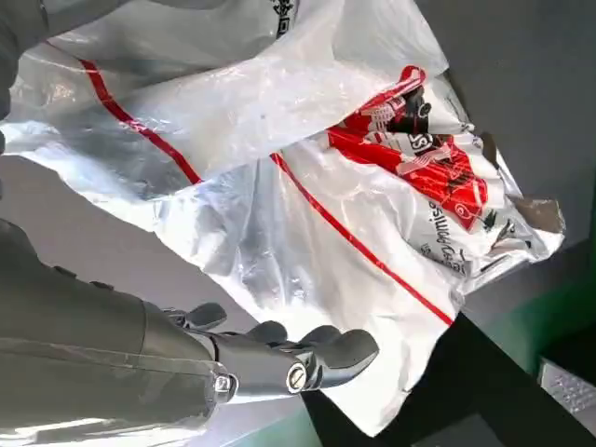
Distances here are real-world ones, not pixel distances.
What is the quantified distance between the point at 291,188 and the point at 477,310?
0.29 m

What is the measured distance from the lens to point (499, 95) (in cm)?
29.5

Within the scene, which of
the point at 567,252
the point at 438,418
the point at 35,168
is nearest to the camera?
the point at 35,168

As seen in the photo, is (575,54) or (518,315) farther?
(518,315)

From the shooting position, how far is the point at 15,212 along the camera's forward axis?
21.9cm

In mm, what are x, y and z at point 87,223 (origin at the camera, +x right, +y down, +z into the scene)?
(-128, 0, 235)

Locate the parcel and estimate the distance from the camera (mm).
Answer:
[315, 168], 222 mm

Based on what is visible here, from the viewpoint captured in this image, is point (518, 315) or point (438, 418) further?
point (518, 315)

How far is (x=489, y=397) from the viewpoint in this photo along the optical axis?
300mm

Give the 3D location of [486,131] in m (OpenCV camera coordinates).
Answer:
(0.137, -0.067, 0.303)

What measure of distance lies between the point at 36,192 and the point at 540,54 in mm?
339

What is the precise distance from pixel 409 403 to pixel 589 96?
274mm

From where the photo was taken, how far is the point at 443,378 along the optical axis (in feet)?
1.05

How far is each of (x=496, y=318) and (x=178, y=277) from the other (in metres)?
0.34

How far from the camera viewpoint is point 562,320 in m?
0.50

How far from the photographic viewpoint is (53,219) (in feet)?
0.75

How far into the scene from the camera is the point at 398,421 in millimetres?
297

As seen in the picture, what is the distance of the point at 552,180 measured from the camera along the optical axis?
1.169 feet
